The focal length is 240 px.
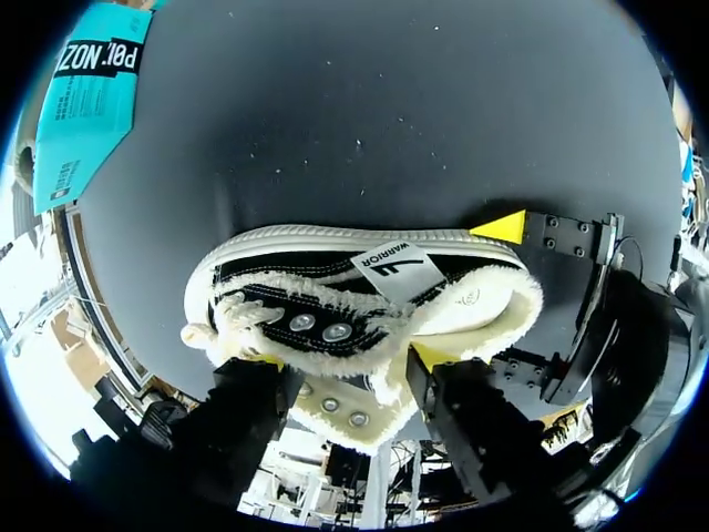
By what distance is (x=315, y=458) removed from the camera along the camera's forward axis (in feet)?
6.67

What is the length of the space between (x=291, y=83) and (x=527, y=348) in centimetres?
30.7

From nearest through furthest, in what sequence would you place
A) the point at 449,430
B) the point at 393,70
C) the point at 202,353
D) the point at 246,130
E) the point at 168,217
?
the point at 449,430
the point at 393,70
the point at 246,130
the point at 168,217
the point at 202,353

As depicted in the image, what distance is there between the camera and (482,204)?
5.48 inches

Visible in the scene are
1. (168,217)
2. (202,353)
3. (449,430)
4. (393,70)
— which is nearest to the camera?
(449,430)

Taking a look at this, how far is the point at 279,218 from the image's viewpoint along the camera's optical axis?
0.16 meters

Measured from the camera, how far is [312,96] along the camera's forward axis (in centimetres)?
12.9

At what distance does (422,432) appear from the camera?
0.24 m

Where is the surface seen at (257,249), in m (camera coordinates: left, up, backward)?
(0.059, 0.006, -0.131)

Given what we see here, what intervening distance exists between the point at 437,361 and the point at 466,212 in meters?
0.10

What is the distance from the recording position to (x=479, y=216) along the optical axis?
0.467ft

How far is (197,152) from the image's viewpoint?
15.2 cm

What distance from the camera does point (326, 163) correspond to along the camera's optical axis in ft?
0.48

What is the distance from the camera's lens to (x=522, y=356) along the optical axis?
0.418ft

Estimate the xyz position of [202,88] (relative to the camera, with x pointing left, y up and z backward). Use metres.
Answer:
(0.136, 0.152, -0.129)

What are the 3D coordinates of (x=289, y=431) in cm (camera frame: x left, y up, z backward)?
(65.4, -167.7, -176.9)

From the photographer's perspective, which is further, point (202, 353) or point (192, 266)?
point (202, 353)

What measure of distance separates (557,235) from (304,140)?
0.17 m

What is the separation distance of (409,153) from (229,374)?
151mm

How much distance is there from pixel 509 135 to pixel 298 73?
152mm

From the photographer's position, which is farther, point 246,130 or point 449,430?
point 246,130

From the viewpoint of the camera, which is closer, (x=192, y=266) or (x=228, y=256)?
(x=228, y=256)

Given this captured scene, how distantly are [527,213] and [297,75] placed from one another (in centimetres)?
17.4
